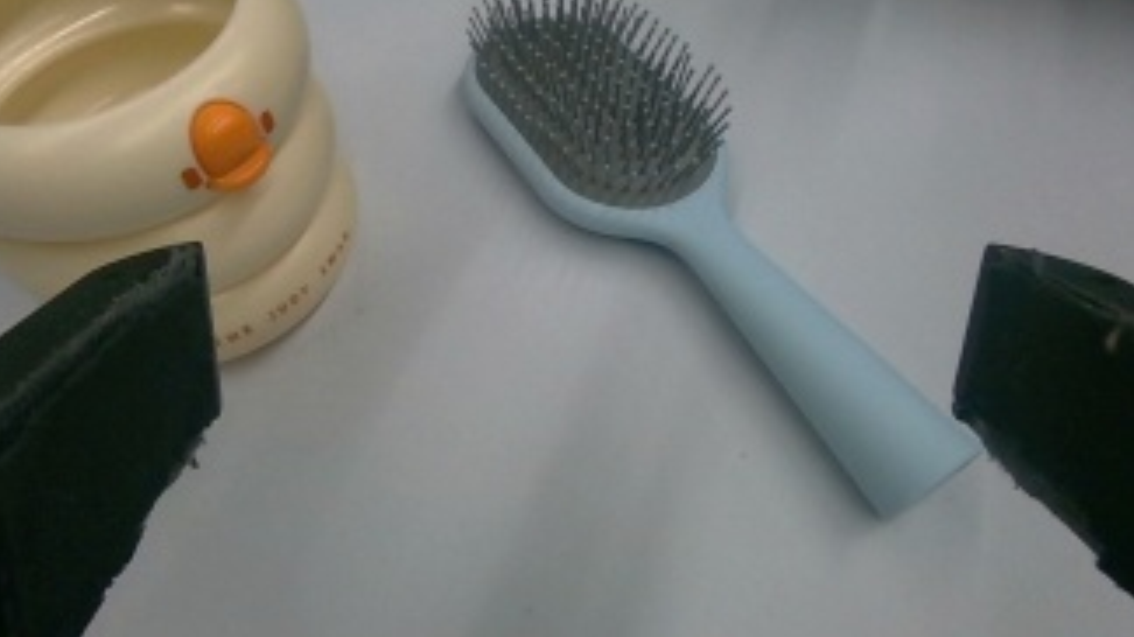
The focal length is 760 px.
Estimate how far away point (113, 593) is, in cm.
19.9
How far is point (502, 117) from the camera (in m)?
0.276
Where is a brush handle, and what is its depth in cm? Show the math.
Location: (901, 446)
Edge pixels: (672, 221), (937, 486)
Size in the image = √((937 - 672)² + (486 - 221)²) = 375 px
Real size ≈ 10.3 cm
Distance from the camera = focal length × real size / size in the image = 760 × 10.3 / 375 = 20.9 cm
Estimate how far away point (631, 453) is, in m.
0.218
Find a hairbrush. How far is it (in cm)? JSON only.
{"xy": [603, 113], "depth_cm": 26.4}
